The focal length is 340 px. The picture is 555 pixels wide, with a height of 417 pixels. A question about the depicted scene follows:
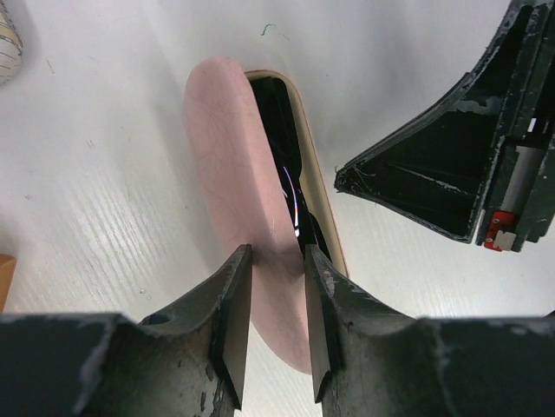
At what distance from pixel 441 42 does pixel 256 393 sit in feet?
0.928

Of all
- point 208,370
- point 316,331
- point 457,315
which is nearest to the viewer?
point 208,370

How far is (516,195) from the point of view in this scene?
0.445 feet

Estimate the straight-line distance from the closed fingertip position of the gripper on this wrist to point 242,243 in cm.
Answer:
1.8

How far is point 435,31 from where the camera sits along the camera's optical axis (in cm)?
24.2

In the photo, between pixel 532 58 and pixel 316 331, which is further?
pixel 532 58

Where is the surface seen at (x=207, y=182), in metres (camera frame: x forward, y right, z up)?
(0.167, -0.037, 0.012)

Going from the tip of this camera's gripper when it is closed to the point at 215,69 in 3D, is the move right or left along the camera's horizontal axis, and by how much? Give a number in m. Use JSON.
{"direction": "left", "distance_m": 0.025}

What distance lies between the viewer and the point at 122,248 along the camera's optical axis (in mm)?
198

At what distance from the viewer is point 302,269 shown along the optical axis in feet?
0.476

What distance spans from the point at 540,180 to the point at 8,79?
24.3cm

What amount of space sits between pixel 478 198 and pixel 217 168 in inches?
4.57

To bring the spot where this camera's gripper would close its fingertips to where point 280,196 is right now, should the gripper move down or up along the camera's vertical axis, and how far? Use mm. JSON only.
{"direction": "up", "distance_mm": 24}

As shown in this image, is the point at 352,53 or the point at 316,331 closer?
the point at 316,331

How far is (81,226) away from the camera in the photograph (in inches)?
7.48

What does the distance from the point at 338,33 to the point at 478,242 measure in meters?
0.156

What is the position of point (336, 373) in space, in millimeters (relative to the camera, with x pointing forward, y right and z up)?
(61, 10, -30)

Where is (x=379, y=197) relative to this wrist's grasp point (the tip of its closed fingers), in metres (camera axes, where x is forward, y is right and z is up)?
(0.038, 0.056, 0.025)

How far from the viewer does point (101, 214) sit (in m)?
0.192

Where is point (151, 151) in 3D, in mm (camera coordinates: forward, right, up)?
(196, -77, 33)

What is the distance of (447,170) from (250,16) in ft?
0.479

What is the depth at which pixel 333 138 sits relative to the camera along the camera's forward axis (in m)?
0.228

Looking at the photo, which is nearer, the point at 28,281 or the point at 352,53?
the point at 28,281

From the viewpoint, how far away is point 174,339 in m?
0.040

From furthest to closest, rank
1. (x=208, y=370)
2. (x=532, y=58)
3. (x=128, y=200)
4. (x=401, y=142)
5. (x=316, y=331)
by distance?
(x=128, y=200), (x=401, y=142), (x=532, y=58), (x=316, y=331), (x=208, y=370)

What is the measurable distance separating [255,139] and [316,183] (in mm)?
97

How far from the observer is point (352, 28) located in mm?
223
